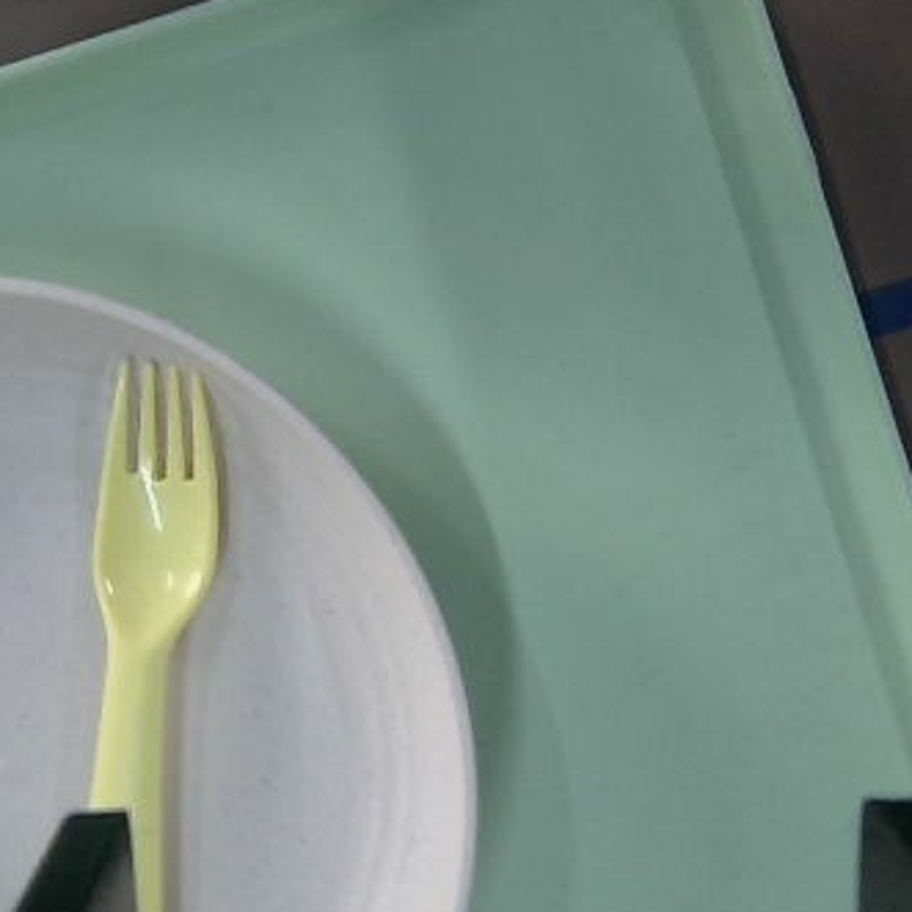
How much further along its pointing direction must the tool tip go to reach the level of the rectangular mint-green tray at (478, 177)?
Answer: 118 millimeters
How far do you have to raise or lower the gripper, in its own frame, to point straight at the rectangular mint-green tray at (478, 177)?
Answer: up 89 millimeters
